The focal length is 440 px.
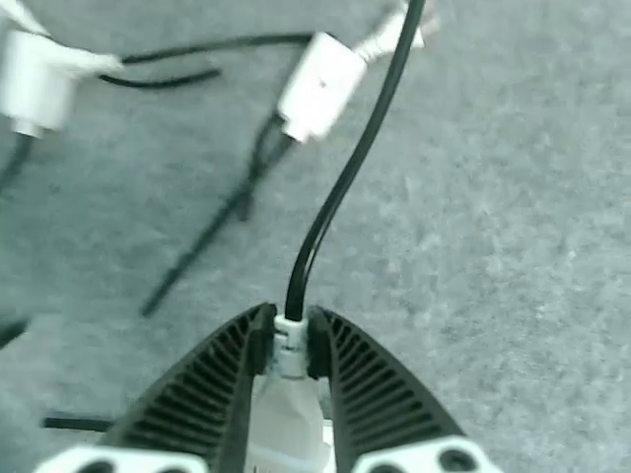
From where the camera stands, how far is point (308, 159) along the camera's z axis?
0.27 metres

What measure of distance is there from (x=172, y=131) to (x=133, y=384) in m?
0.15

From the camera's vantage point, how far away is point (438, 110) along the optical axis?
0.26 meters

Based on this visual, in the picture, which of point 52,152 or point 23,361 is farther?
point 52,152

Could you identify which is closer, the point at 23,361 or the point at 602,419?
the point at 602,419

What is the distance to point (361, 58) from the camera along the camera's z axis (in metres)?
0.27

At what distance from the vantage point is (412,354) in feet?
0.77

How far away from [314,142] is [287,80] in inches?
1.79

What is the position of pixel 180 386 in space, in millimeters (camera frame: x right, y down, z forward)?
(-29, 30, 89)

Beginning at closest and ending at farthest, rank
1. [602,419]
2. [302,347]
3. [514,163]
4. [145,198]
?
[302,347] → [602,419] → [514,163] → [145,198]

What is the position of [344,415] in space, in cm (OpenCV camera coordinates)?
(0.4, 3.5, 8.8)

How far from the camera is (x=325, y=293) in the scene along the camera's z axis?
248 millimetres

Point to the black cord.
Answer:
(345,177)

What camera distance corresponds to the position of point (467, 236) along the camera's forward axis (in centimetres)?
24.4

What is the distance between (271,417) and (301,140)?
0.18 m

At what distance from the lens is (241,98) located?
0.28 metres

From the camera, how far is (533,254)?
238 millimetres

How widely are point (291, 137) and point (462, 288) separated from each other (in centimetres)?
13.2
